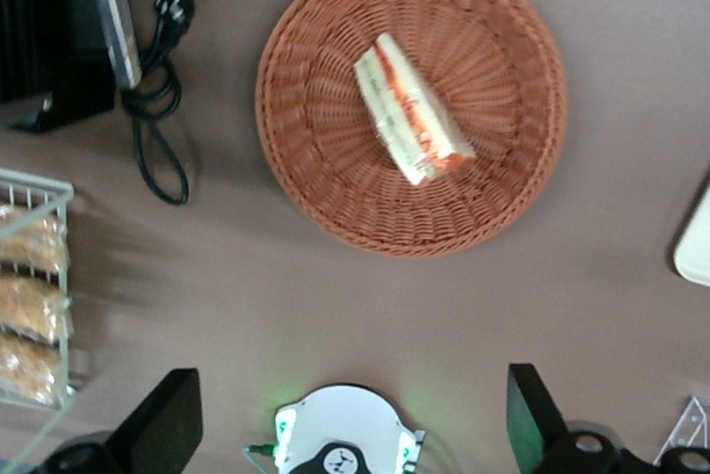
Query: For the basket at [326, 182] to reach the sandwich, which vertical direction in the image does it need to move?
Result: up
Query: Determine whether the basket at [326, 182] lies to the right or left of the gripper in image coordinates.
Result: left
